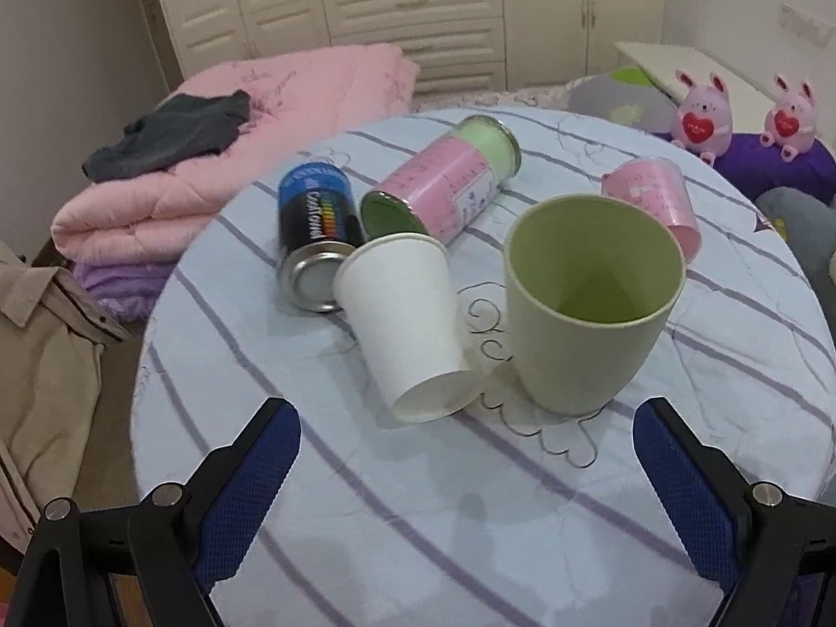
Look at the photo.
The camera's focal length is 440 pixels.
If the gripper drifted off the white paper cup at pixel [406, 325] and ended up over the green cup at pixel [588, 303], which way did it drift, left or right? right
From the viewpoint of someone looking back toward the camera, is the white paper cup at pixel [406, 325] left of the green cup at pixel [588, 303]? no
